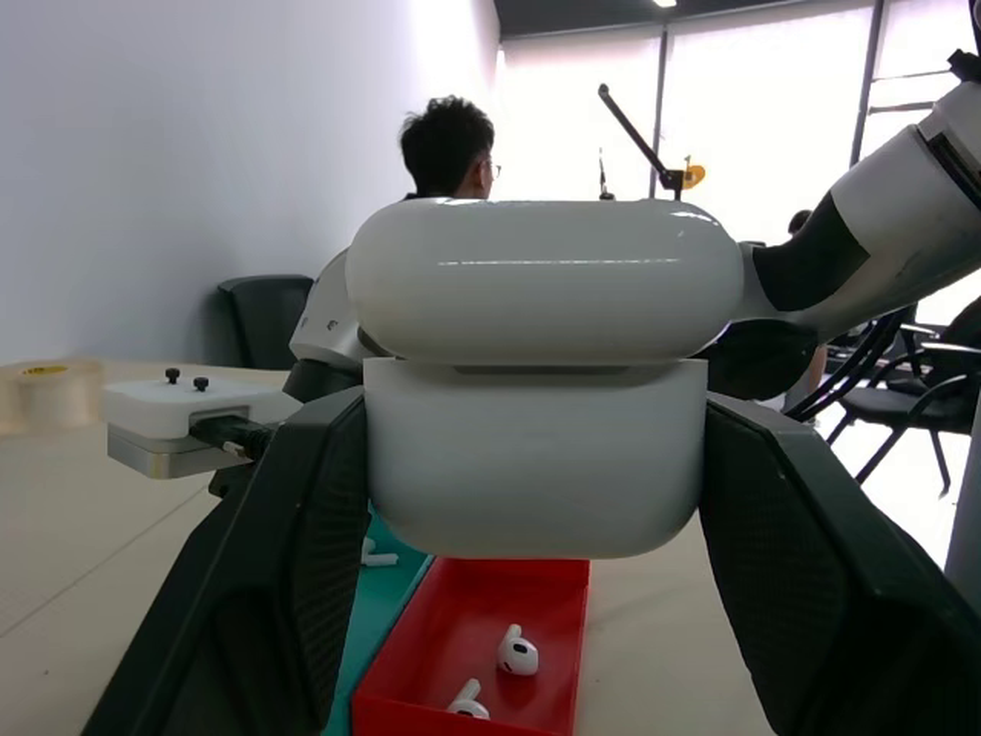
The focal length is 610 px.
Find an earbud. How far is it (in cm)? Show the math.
Position in the image: (515, 652)
Edge pixels: (518, 626), (518, 673)
Size in the image = 673 - 626 = 47 px
Actual size ≈ 2.4 cm
Distance from the camera = focal length * actual size / size in the image = 610 * 2.4 / 47 = 31.1 cm
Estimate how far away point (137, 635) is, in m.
0.058
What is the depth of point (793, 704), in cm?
6.6
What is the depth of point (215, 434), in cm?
22.8
